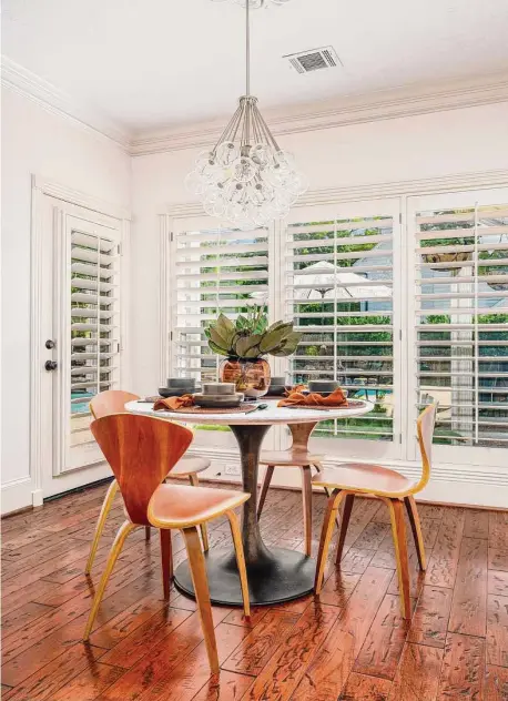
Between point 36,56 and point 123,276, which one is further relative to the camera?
point 123,276

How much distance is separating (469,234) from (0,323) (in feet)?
9.68

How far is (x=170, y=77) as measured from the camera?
374 centimetres

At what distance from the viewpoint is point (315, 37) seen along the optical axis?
3.27 m

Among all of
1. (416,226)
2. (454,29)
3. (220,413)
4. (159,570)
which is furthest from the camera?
(416,226)

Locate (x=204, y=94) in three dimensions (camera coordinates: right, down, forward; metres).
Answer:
(-0.35, -1.80, 4.01)

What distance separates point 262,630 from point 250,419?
0.77 m

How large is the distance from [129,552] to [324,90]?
324 centimetres

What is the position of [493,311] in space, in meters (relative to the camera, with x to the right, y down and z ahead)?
(1.54, -0.25, 3.67)

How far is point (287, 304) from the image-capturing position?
424 cm

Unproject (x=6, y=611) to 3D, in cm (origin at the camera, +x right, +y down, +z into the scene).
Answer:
(-96, 101, 220)

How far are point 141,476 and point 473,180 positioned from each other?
10.1 feet

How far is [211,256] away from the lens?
4559mm

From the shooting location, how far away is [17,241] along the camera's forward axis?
3.62 metres

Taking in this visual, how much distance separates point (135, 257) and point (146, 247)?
131mm

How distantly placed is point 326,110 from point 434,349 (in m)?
1.90

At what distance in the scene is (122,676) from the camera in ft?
5.74

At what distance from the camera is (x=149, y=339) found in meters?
4.72

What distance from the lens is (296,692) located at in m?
1.67

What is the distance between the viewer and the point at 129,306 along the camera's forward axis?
4742 millimetres

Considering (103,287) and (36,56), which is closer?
(36,56)

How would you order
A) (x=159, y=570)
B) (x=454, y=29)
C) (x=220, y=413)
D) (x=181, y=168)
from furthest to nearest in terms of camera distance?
(x=181, y=168) > (x=454, y=29) > (x=159, y=570) > (x=220, y=413)

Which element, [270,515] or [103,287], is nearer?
[270,515]
